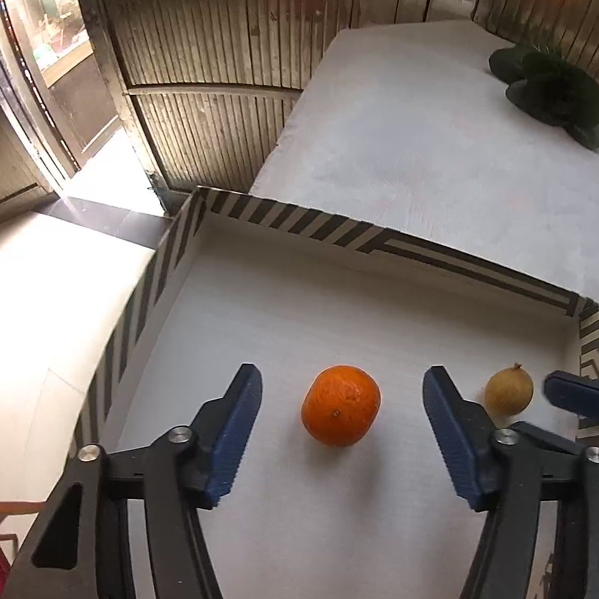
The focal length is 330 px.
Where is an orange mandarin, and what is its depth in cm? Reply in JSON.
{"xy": [341, 413], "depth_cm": 11.2}
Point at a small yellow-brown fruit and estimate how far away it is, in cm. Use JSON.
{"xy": [508, 390], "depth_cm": 12.8}
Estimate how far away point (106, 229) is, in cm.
111.4
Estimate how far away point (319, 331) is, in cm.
15.7
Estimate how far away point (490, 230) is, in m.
0.196
